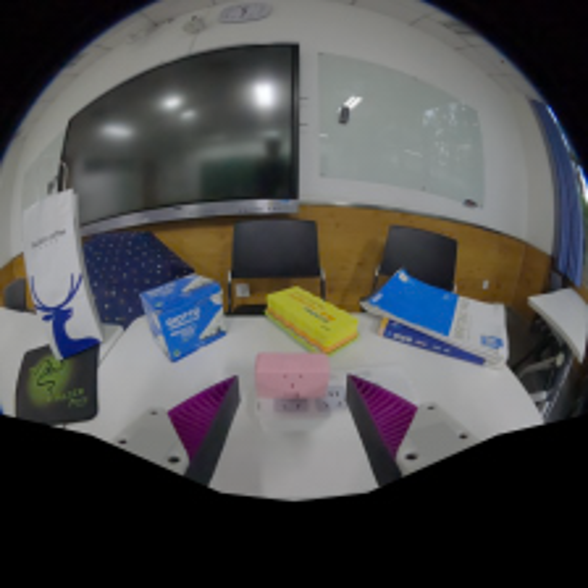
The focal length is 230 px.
The spot at pixel (x=253, y=253) is how far from the camera? Report lengths in mm.

1108 mm

The spot at pixel (x=381, y=190) is how far from the camera? Report lengths in mm.

1291 mm

The spot at pixel (x=431, y=437) is how far from the camera? Report lengths in mm.

70 mm

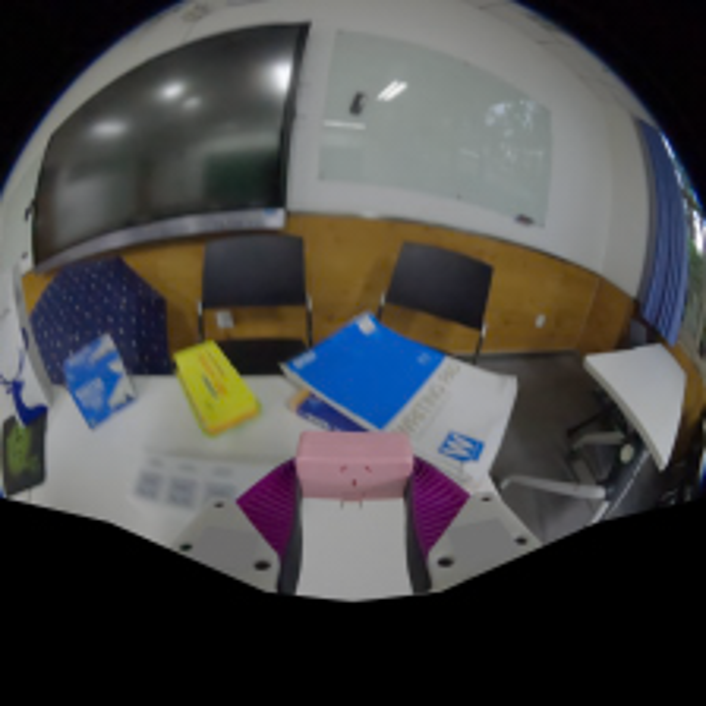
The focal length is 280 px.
The spot at pixel (x=537, y=442) is how far from the camera? Report lengths in mm.

1303 mm

The spot at pixel (x=401, y=341) is how far from the camera? Report lengths in mm.

490 mm

The spot at pixel (x=181, y=515) is how far from the camera? Report lengths in mm.

189 mm

